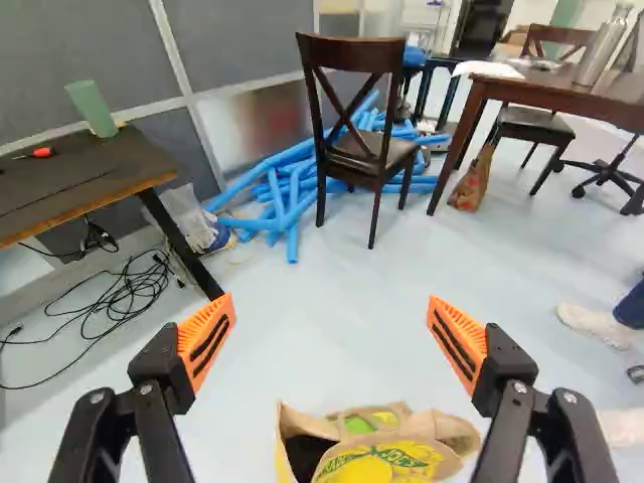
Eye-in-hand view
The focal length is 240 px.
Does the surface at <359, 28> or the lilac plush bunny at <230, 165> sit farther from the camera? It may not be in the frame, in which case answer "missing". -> missing
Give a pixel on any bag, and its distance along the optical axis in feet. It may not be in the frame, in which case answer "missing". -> <387, 457>, 2.0 feet
